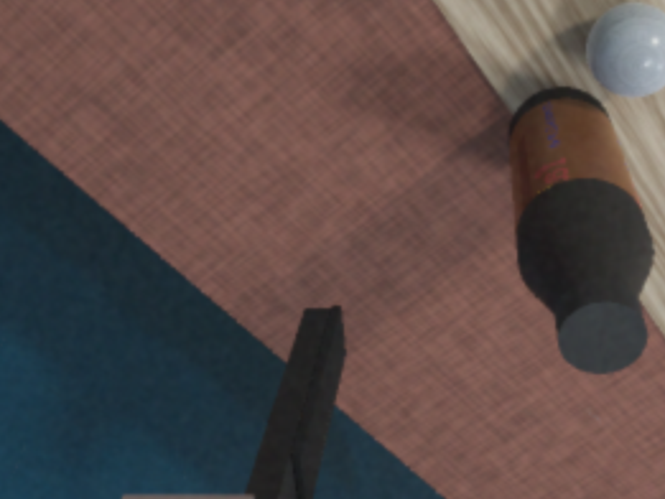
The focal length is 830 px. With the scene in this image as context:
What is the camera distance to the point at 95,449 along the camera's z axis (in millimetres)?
707

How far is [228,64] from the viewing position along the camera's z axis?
41.1cm

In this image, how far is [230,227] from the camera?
46.2cm

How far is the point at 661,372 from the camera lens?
0.475 metres

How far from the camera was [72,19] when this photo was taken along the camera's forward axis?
0.411m
